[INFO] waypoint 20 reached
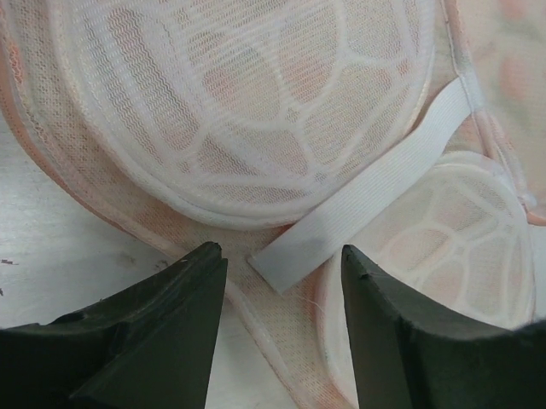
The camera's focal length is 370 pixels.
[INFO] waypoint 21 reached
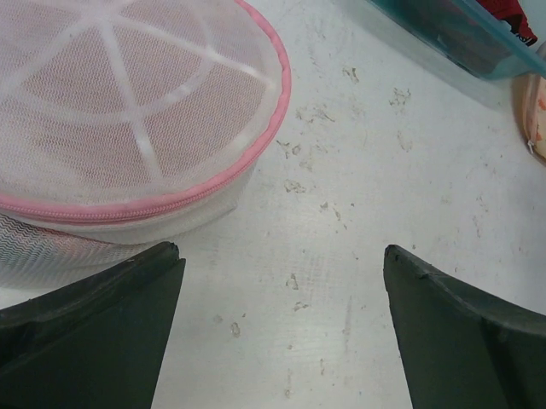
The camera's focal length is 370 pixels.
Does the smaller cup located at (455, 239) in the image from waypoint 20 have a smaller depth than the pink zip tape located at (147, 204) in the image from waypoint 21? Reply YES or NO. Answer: NO
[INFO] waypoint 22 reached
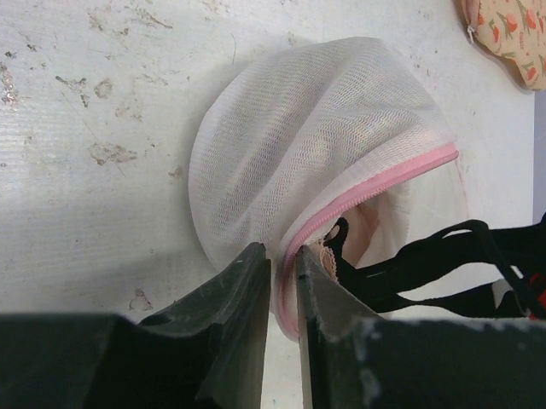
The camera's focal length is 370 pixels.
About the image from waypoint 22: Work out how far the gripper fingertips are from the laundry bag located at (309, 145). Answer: about 0.047 meters
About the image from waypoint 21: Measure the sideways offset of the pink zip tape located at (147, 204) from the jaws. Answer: left by 0.050 meters
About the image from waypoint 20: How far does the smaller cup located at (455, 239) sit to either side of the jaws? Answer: right by 0.102 meters
